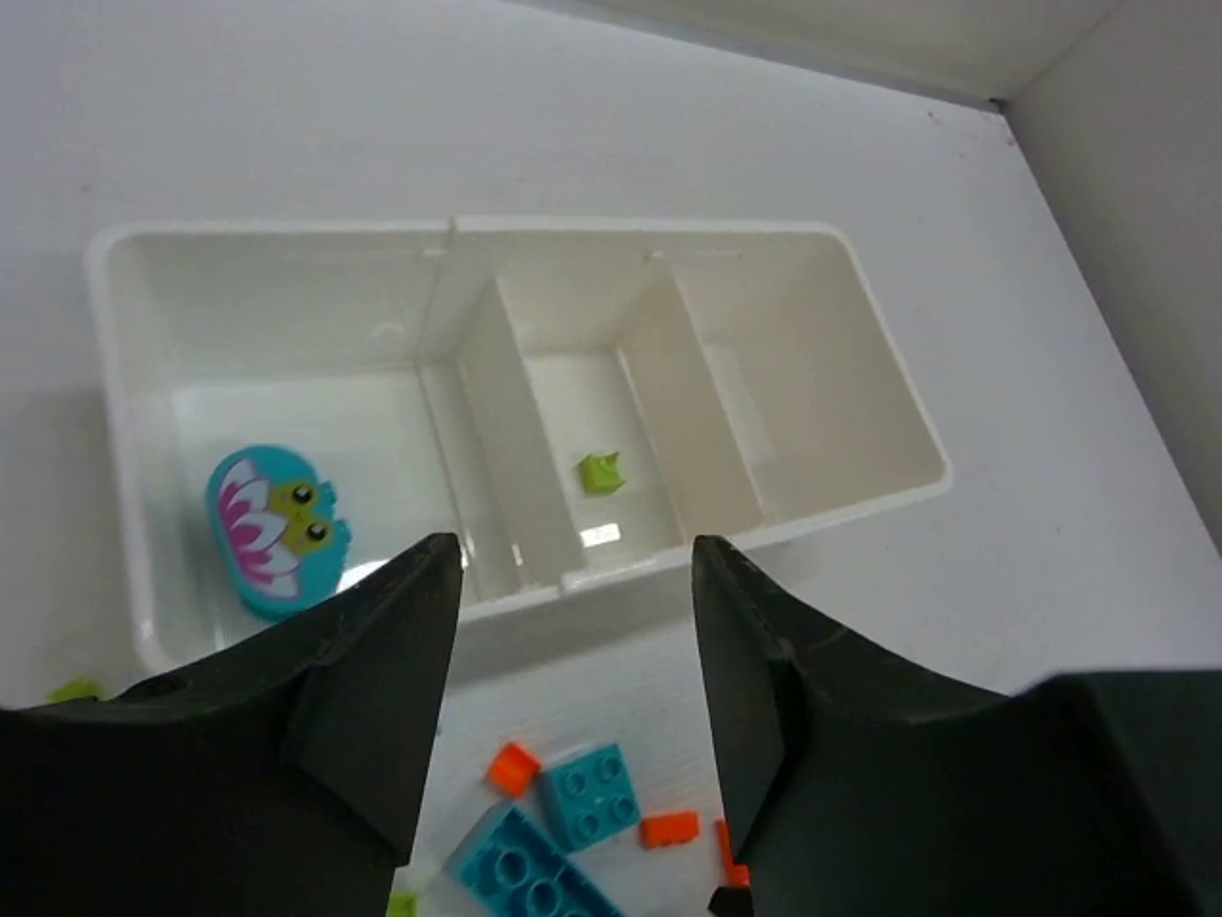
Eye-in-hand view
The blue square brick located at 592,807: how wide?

It measures about 0.034 metres.

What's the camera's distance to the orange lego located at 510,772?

Depth: 0.294 metres.

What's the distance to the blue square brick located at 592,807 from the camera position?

The camera is 0.288 metres from the blue square brick located at 592,807.

